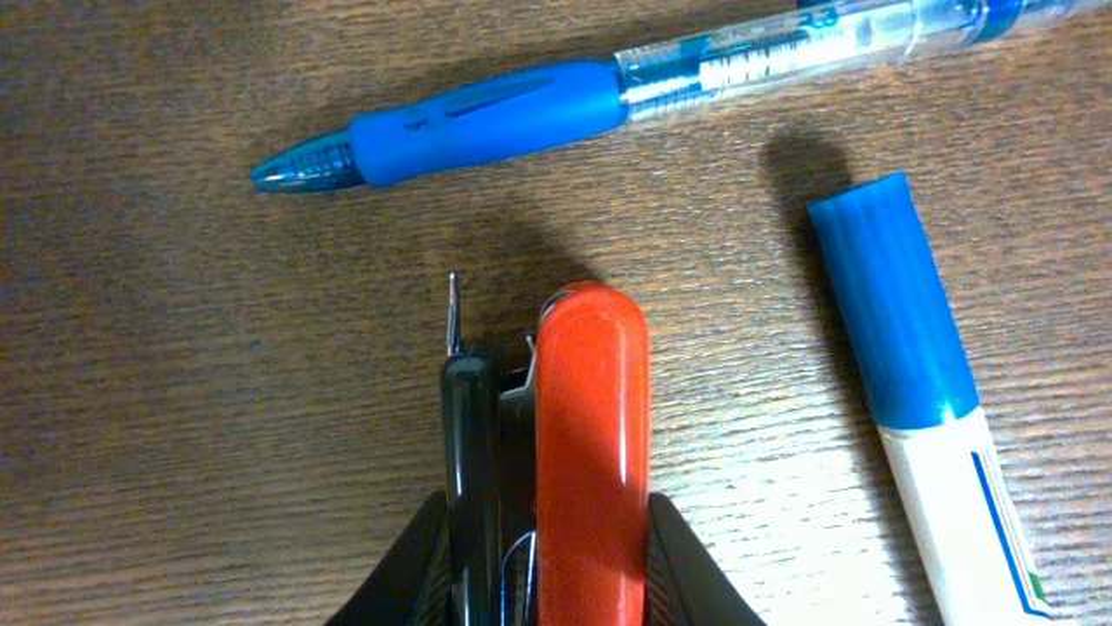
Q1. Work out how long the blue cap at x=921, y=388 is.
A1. 1.5 in

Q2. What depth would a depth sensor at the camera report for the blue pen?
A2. 3.3 in

